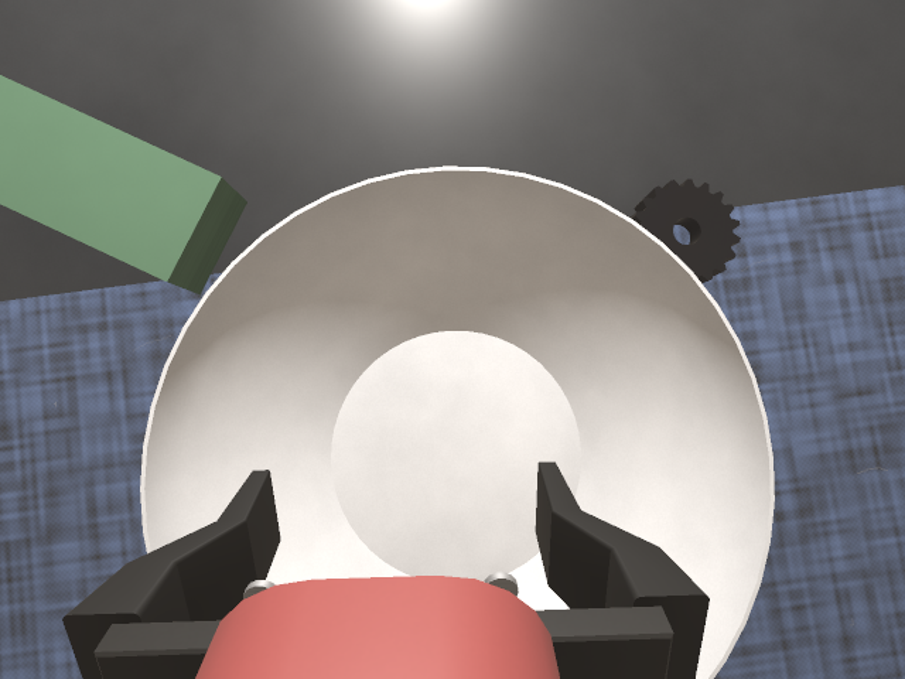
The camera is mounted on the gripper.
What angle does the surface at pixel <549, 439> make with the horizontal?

around 0°

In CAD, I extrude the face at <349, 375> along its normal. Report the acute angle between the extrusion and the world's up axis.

around 34°

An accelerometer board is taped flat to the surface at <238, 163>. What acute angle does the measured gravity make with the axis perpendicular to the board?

around 0°

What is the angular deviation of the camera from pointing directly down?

around 5°

